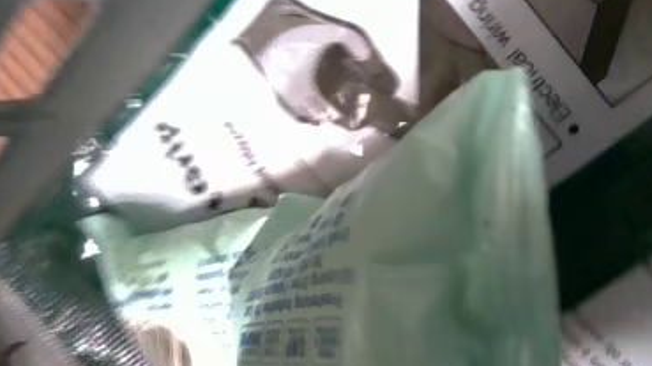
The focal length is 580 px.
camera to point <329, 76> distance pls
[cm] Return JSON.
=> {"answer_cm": 9.8}
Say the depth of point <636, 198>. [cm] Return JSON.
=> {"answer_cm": 8.7}
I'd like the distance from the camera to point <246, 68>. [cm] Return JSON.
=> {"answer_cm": 10.4}
